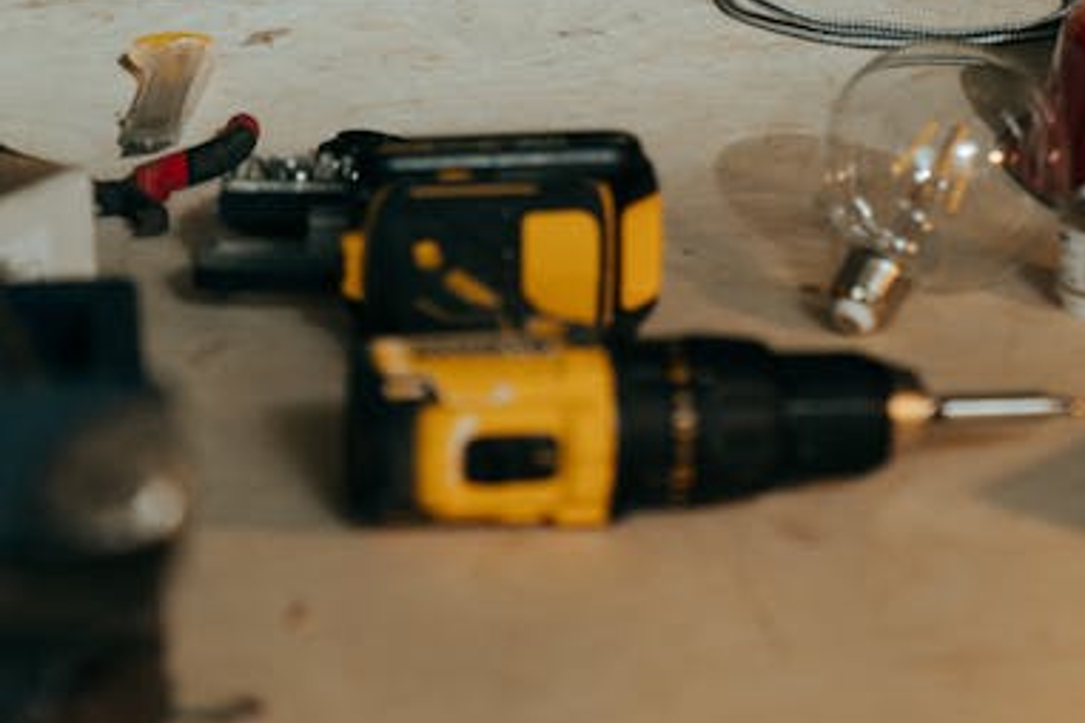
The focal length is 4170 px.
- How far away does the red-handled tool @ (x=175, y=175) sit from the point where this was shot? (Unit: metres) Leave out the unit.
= 1.64
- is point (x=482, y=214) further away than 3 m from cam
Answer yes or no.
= No
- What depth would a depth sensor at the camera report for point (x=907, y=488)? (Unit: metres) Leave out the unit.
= 1.42
